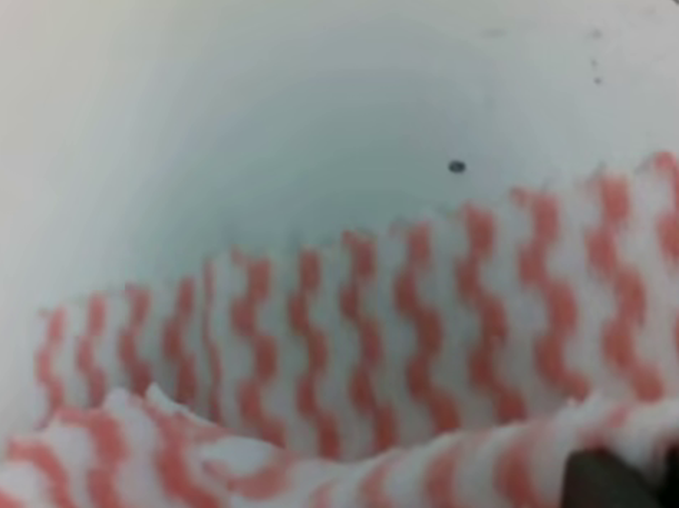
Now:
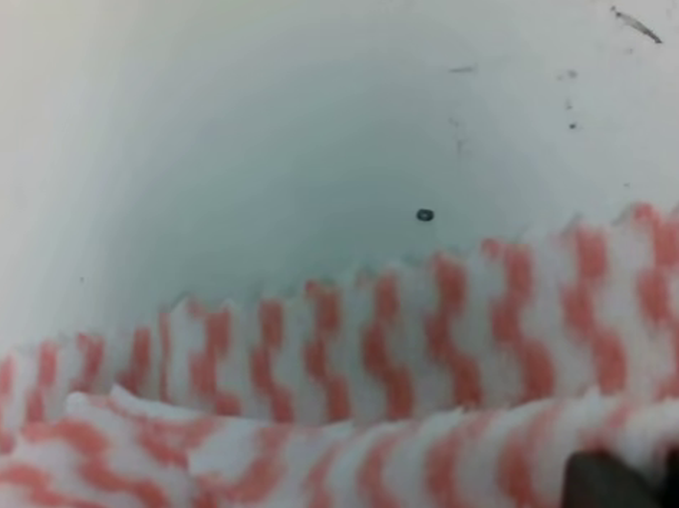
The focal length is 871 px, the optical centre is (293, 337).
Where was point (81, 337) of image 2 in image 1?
[128, 288]
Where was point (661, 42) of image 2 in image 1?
out of view
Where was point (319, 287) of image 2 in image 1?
[355, 236]
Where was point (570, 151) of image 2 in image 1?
[595, 104]
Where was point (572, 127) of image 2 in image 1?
[596, 81]
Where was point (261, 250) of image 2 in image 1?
[300, 203]
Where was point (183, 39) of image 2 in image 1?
[224, 8]
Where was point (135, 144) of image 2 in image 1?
[179, 107]
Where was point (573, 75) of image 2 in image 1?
[598, 35]
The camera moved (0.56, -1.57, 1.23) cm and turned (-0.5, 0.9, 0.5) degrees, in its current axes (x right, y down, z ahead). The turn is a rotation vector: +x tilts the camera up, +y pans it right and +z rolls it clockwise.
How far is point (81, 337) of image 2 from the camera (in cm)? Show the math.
Match in image 1: (128, 288)
Lens distortion: small
Corrected for the turn = (128, 288) rotated by (0.5, -0.9, -0.5) degrees = (113, 282)
Shift in y = 282 - 337 = -55 px
Pixels from centre = 282 - 337 = -55 px
Depth = (focal length * move down - pixels from centre * move ahead) / shift = (871 * (-1.57) - (-55) * 1.23) / (-55) = (-1367.47 - (-67.65)) / (-55) = -1299.82 / (-55) = 23.6 cm
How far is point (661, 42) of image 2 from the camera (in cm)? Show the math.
Match in image 1: out of view, so can't triangulate
Depth by eye: about 19.0 cm
